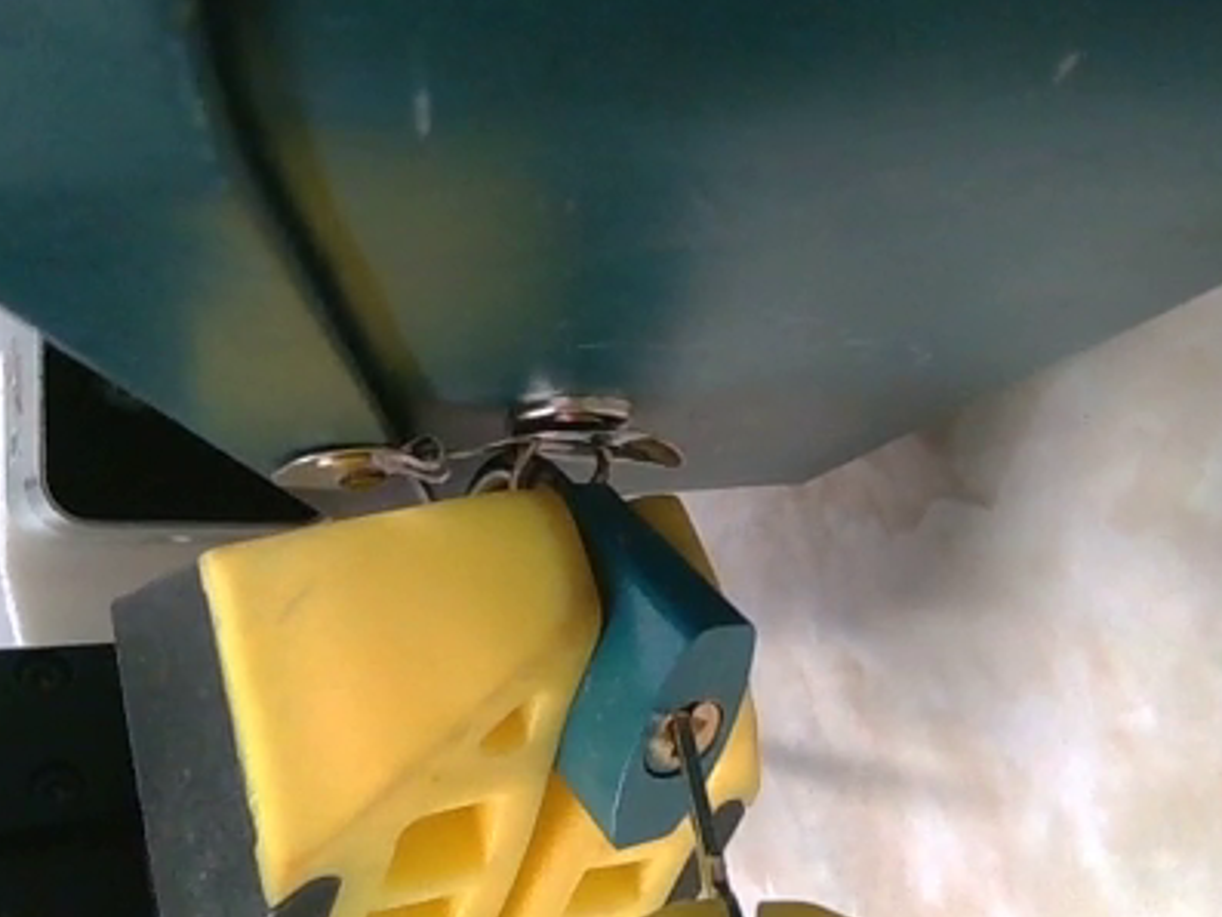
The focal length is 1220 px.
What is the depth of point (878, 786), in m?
0.229
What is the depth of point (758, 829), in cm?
31.0
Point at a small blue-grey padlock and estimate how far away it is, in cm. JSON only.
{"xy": [672, 650], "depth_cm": 10.5}
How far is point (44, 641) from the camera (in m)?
0.176
